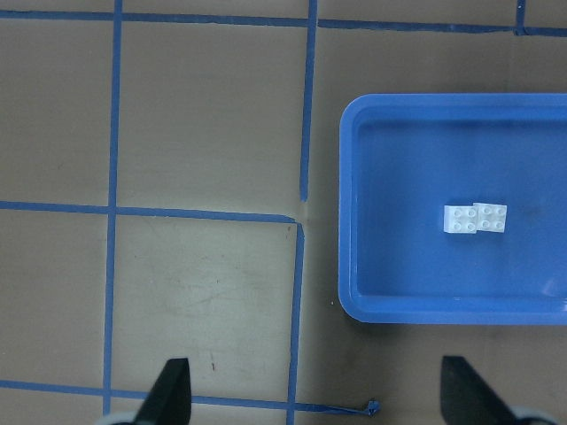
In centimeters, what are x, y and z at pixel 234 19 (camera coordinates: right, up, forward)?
(-6.3, 23.8, 50.2)

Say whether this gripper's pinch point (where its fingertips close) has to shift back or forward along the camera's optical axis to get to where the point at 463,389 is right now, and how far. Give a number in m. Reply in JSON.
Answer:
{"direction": "back", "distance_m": 0.034}

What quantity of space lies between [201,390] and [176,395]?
1.465ft

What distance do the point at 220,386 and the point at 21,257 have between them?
308mm

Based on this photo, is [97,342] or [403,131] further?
[97,342]

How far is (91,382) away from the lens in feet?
1.766

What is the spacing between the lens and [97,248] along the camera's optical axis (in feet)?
1.731

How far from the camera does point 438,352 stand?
0.514 m

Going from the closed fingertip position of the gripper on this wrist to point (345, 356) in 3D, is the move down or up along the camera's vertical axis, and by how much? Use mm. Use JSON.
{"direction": "down", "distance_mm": 123}

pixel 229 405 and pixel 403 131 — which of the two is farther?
pixel 229 405

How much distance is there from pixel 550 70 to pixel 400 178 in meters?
0.218

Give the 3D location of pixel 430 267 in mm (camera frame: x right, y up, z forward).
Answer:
(178, -66, 508)

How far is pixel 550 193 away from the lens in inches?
19.51

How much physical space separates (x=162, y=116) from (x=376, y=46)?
0.277 m

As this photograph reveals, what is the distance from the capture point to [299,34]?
499 mm

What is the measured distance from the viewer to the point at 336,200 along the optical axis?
509 mm

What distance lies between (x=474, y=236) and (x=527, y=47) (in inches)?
9.23

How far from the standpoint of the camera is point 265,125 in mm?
508

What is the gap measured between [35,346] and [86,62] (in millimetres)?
374

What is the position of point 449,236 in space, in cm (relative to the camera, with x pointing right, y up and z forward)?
(20.1, -2.8, 50.5)

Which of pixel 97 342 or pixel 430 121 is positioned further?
pixel 97 342

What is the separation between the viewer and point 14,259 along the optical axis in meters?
0.534

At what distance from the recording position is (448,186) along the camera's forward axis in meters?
0.501

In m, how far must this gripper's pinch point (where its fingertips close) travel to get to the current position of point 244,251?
0.364

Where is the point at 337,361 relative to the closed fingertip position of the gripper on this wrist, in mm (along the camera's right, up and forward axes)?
(54, -130, 361)
